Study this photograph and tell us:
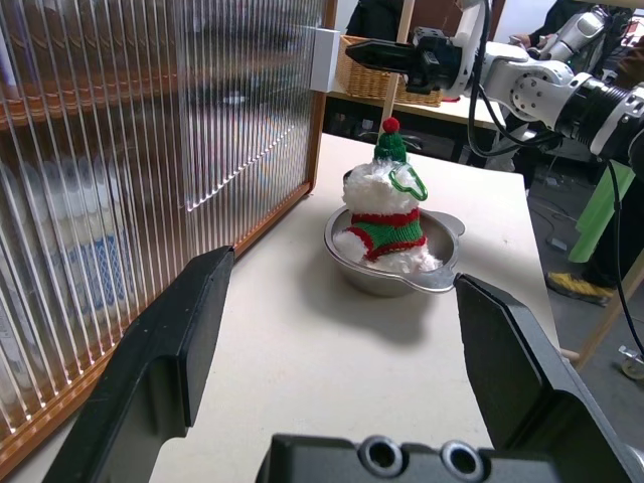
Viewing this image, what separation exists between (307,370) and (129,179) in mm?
156

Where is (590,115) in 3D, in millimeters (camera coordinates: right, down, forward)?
(236, -113, 344)

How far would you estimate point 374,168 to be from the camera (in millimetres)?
323

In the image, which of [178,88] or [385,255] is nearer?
[178,88]

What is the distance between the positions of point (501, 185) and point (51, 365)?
0.58 meters

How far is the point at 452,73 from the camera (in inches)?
14.96

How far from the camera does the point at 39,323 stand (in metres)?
0.18

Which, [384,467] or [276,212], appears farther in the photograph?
[276,212]

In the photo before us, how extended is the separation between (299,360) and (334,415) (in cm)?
4.6

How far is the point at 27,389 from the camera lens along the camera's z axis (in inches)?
7.10

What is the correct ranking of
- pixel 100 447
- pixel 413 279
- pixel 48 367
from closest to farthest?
1. pixel 100 447
2. pixel 48 367
3. pixel 413 279

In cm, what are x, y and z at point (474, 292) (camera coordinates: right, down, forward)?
(3.9, 1.2, 10.0)

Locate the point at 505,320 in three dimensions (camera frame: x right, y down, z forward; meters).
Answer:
(0.039, 0.016, 0.083)

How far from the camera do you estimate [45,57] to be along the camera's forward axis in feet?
0.49

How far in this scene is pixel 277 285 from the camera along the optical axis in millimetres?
334

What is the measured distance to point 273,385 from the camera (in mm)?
245

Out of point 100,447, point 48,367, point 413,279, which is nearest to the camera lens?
point 100,447

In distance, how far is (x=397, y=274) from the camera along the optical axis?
1.002ft

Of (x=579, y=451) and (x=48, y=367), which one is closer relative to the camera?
(x=579, y=451)

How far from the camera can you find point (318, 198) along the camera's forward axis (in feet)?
1.58

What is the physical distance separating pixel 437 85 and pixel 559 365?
0.37m

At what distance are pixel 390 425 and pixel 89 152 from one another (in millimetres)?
213

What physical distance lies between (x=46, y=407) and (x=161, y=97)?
0.541 feet
